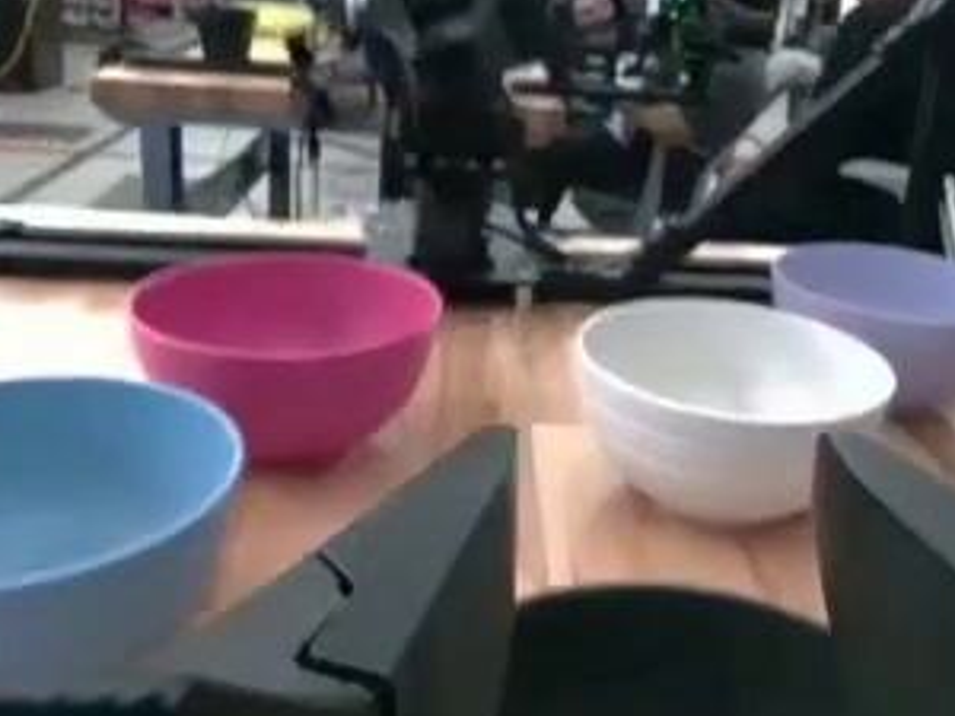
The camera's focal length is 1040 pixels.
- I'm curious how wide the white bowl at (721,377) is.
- roughly 5.1 inches
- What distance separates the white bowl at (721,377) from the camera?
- Depth: 22.0 inches.
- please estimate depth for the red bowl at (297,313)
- 23.1 inches or so.
